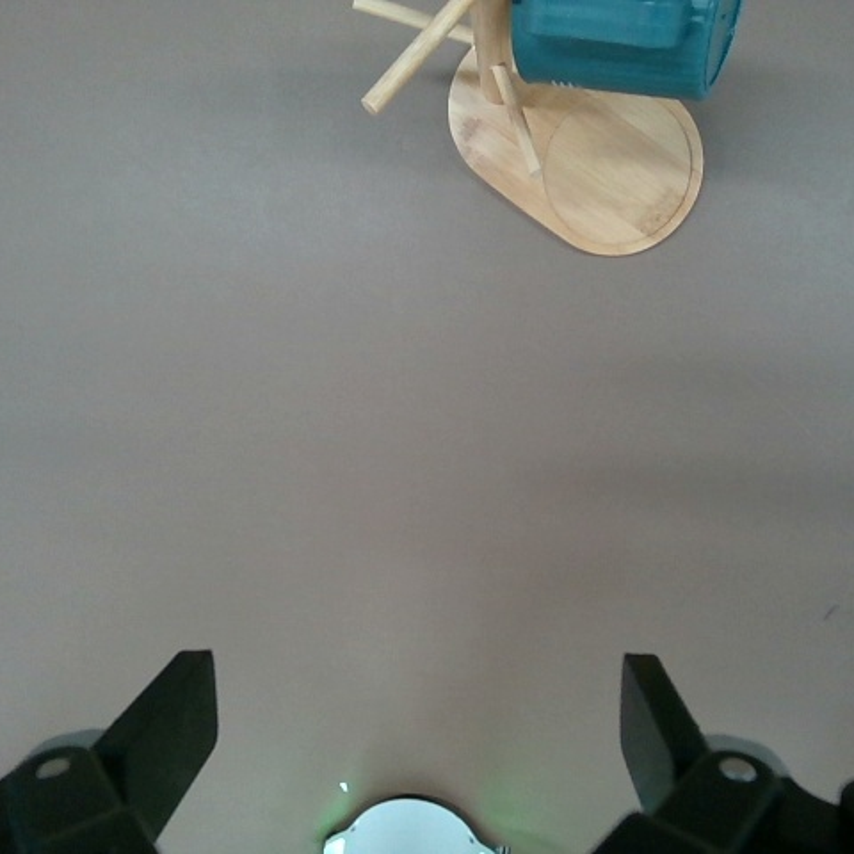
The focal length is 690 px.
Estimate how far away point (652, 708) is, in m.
0.126
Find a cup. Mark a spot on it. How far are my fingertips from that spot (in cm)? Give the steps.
Where the fingertips would meet: pixel (417, 695), depth ≈ 16.4 cm
Cup: pixel (627, 45), depth ≈ 31.4 cm
Forward = object depth - fingertip depth = 31.4 - 16.4 = 15.0 cm
Right of the fingertips ≈ 8.6 cm
Down from the fingertips ≈ -24.1 cm
Total distance = √(forward² + right² + down²) = √(15.0² + 8.6² + (-24.1)²) = 29.7 cm
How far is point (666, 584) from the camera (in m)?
0.653
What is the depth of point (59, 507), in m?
0.668
